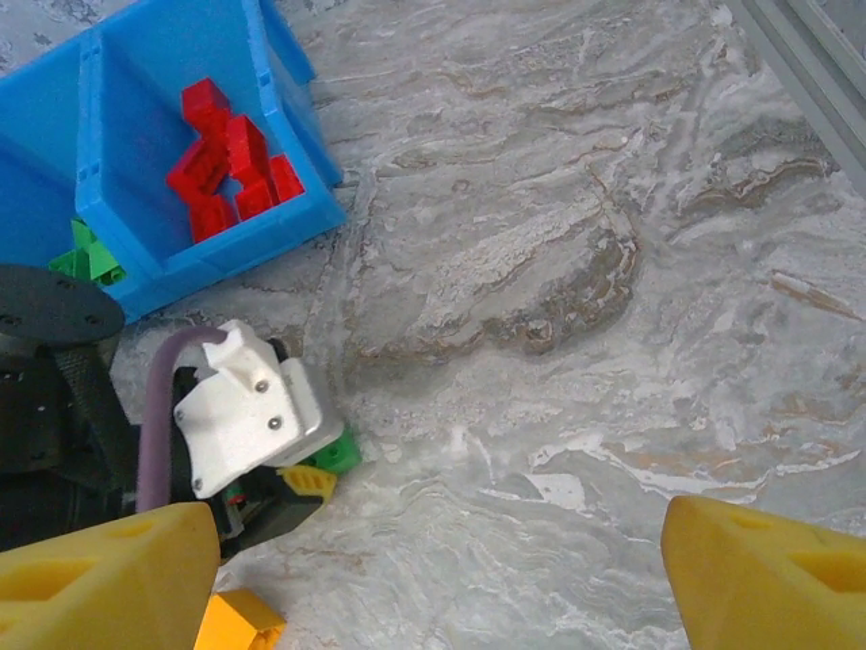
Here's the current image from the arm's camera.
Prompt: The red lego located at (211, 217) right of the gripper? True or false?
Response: false

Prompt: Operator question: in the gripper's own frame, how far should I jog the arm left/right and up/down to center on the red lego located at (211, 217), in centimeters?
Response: 19.0 centimeters to the left / 3.6 centimeters down

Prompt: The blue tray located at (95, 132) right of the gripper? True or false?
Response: false

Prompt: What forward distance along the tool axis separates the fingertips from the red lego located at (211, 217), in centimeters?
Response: approx. 37.8 centimeters

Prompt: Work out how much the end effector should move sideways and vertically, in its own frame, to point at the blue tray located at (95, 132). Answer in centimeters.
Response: 25.4 centimeters to the left / 3.6 centimeters up

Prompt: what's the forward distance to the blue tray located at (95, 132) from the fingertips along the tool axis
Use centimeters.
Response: approx. 34.7 centimeters

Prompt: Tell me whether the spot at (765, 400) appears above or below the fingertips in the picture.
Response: above

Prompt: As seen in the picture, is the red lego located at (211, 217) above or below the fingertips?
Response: above

